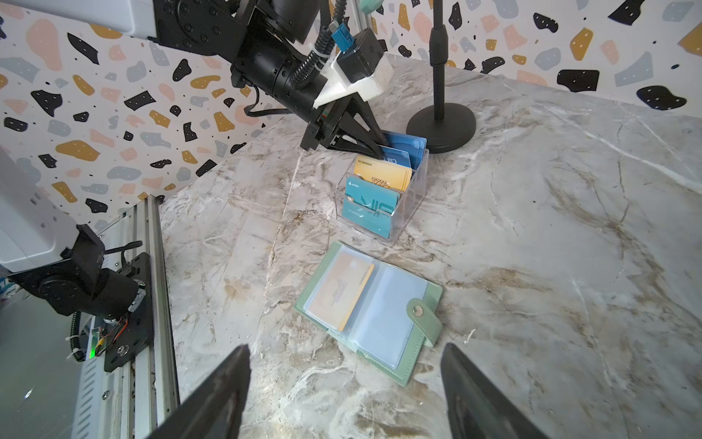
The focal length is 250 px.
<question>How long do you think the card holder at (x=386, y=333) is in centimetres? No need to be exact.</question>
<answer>16</answer>
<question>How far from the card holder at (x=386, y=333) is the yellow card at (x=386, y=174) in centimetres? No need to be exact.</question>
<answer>19</answer>
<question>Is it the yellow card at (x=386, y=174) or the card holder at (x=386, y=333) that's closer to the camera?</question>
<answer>card holder</answer>
